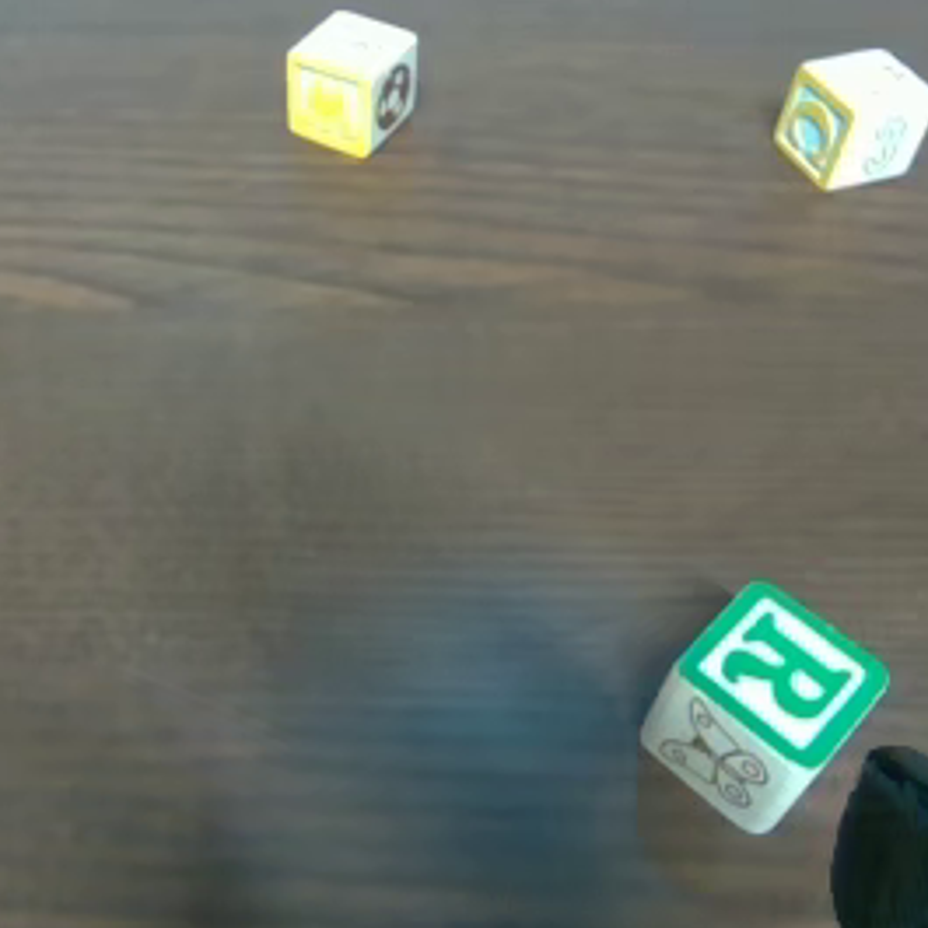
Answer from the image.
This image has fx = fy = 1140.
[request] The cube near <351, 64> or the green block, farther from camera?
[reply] cube
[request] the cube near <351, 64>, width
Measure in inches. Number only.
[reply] 1.6
